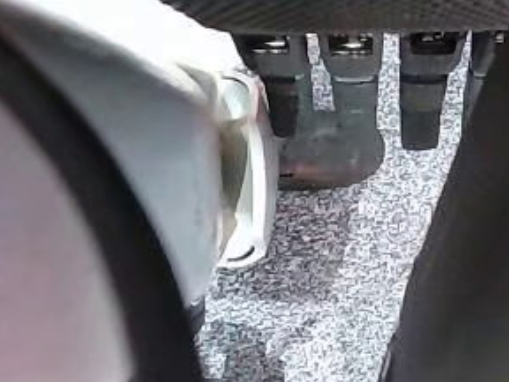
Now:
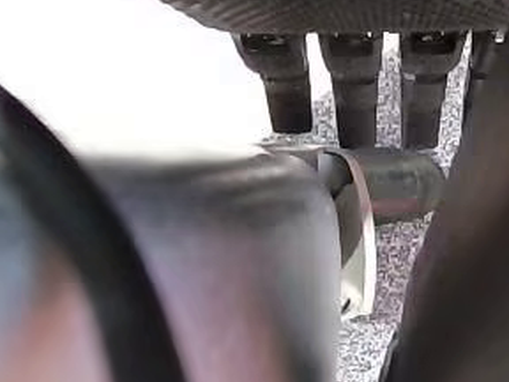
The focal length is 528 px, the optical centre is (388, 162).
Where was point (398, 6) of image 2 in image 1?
on the gripper
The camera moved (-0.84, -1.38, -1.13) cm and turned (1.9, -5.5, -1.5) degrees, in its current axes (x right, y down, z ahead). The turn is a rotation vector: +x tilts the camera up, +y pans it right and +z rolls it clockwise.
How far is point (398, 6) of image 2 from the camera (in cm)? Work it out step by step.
Match in image 1: it moves with the camera, so can't triangulate
Depth ≈ 7.5 cm
